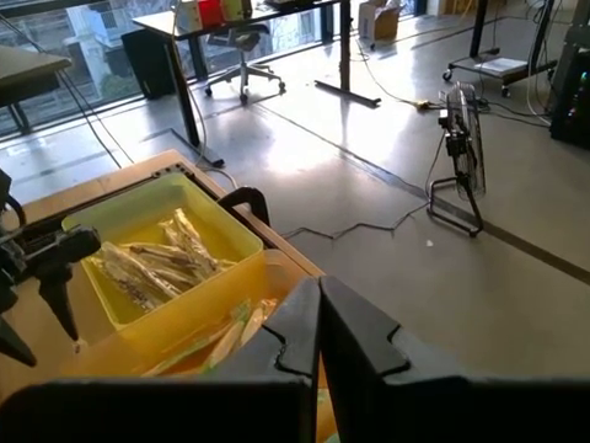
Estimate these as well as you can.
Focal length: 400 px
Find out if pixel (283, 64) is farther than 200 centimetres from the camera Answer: Yes
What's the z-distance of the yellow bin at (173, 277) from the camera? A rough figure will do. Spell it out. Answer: Fifty-one centimetres
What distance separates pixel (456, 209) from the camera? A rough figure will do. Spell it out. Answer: One hundred ninety-four centimetres
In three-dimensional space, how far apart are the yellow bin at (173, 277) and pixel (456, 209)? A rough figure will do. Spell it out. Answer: One hundred seventy-two centimetres
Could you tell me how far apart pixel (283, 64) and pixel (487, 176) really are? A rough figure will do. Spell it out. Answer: Two hundred fifty-six centimetres
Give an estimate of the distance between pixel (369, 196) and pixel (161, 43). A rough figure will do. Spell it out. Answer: Two hundred thirty-two centimetres
